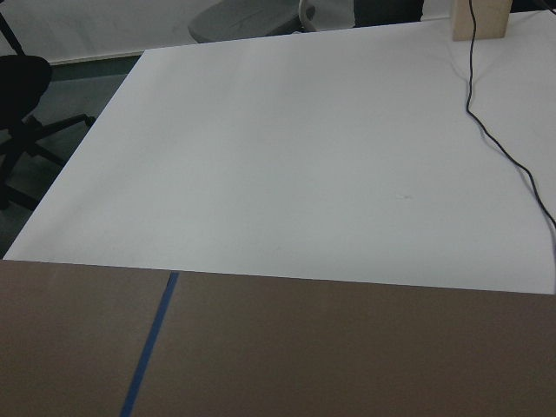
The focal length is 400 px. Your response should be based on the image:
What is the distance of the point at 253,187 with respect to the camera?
1.919ft

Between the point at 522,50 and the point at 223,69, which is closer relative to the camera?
the point at 522,50

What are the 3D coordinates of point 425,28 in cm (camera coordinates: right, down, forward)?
(27.9, -34.7, 76.7)

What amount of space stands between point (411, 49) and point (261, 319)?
584 mm

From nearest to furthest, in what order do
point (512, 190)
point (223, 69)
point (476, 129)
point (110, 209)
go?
point (512, 190) → point (476, 129) → point (110, 209) → point (223, 69)

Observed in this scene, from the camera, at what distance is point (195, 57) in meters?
0.870

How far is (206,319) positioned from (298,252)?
0.145 m

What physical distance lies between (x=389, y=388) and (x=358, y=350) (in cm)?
3.8

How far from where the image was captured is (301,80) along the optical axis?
2.410 ft

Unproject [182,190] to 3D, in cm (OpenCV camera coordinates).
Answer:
(-14.5, -3.0, 60.9)

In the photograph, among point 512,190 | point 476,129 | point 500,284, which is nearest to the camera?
point 500,284

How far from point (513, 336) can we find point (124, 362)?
0.334 m

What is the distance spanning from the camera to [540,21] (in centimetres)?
70.6

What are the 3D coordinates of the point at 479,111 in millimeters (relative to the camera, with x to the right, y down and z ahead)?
(297, -147, 598)

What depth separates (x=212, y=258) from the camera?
0.503 meters

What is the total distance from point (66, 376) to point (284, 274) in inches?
9.16

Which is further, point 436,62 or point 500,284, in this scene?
point 436,62

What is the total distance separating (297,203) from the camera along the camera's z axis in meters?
0.549

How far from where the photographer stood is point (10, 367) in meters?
0.389

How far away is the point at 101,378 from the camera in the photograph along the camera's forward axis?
361 millimetres

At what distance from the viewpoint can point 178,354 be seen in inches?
14.35

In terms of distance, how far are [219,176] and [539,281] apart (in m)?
0.425

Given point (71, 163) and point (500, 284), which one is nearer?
point (500, 284)
